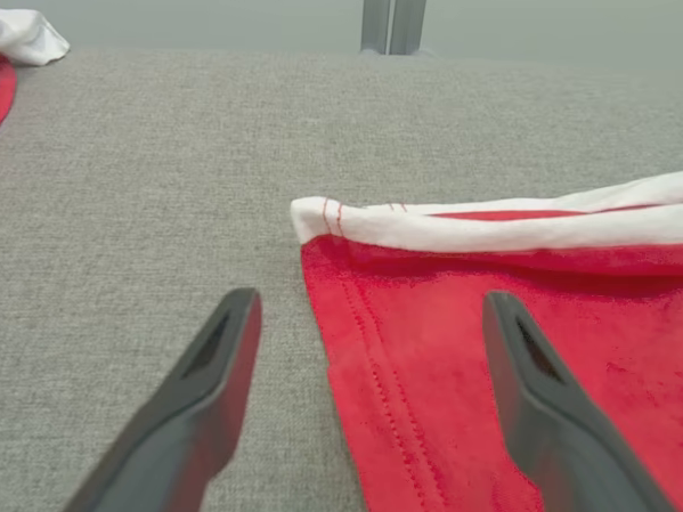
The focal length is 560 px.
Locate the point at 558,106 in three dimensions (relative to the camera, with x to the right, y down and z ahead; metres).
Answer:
(0.123, -0.085, 0.316)

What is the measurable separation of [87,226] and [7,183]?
0.169ft

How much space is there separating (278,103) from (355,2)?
427mm

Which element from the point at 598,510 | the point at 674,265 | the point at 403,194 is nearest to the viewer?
the point at 598,510

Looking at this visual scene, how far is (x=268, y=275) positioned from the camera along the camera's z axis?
0.20m

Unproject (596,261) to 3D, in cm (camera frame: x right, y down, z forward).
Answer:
(8.3, 0.2, 18.0)

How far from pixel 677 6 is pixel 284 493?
0.81 m

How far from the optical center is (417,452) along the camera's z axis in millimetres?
148

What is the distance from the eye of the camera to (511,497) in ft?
0.46

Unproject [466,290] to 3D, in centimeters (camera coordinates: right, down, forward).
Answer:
(4.2, 1.2, 18.6)

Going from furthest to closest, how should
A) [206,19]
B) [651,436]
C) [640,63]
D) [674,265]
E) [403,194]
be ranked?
[640,63] > [206,19] > [403,194] > [674,265] > [651,436]

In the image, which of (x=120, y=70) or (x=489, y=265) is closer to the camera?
(x=489, y=265)

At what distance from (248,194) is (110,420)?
4.33 inches

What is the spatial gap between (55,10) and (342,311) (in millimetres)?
623

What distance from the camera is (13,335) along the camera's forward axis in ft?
0.59

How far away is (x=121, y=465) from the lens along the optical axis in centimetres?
6.7

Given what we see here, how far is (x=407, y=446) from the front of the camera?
14.9cm

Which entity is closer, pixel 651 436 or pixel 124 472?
pixel 124 472

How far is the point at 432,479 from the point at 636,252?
9.9 cm

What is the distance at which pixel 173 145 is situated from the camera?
0.26 metres

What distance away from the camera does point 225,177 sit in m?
0.24

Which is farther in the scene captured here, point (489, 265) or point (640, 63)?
point (640, 63)

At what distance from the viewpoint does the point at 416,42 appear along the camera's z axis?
70.5 cm
